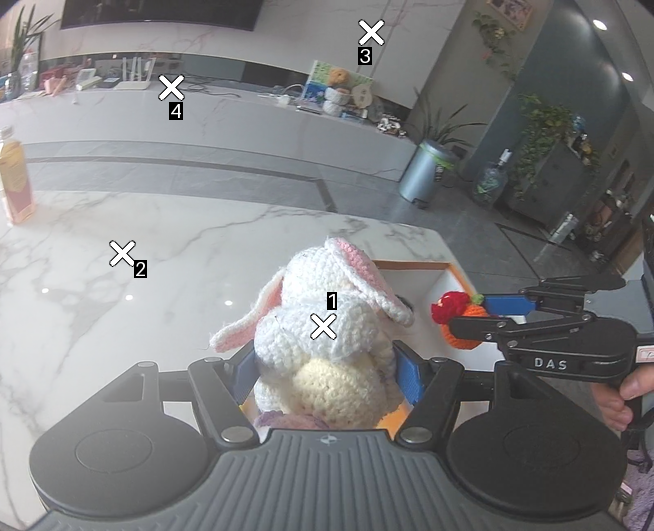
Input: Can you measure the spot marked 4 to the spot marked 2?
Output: 1427 millimetres
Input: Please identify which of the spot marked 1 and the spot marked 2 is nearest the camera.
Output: the spot marked 1
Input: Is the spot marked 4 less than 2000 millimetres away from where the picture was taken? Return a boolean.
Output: true
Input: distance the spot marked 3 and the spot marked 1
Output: 1997 millimetres
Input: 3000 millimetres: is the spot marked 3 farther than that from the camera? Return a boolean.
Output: false
